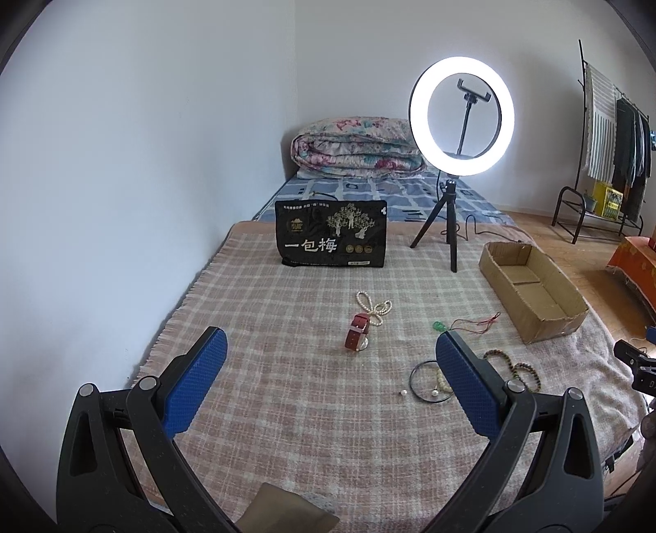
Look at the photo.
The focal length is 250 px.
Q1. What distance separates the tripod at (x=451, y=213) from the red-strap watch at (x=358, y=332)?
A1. Approx. 35.9 centimetres.

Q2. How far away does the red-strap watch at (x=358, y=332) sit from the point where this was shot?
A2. Approx. 33.8 centimetres.

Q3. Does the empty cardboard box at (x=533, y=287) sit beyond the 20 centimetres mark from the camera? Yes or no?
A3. Yes.

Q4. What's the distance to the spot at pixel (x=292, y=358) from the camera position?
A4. Approx. 35.5 centimetres.

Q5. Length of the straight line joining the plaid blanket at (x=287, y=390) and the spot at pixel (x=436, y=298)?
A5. Approx. 31.7 centimetres.

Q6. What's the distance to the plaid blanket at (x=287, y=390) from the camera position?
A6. Approx. 30.9 centimetres.

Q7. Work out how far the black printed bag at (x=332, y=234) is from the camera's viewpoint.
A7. Approx. 53.5 centimetres.

